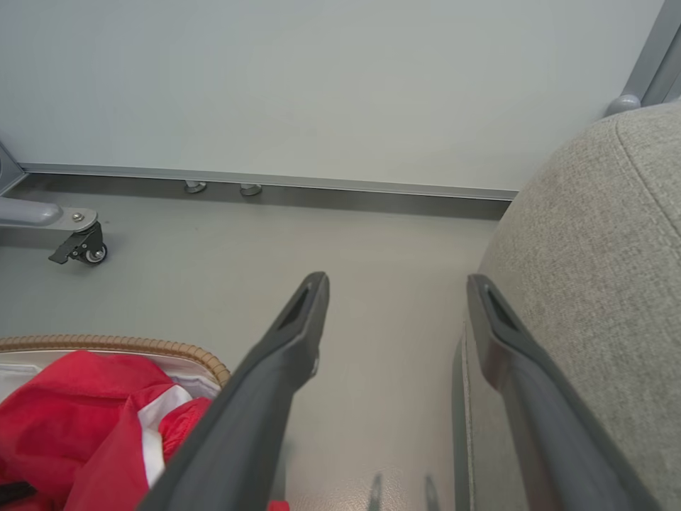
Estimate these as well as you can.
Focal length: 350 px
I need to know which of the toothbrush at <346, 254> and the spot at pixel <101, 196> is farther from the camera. not visible
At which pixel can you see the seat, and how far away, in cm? <677, 284>, 11 centimeters
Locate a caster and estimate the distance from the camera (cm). <84, 249>, 55 centimeters
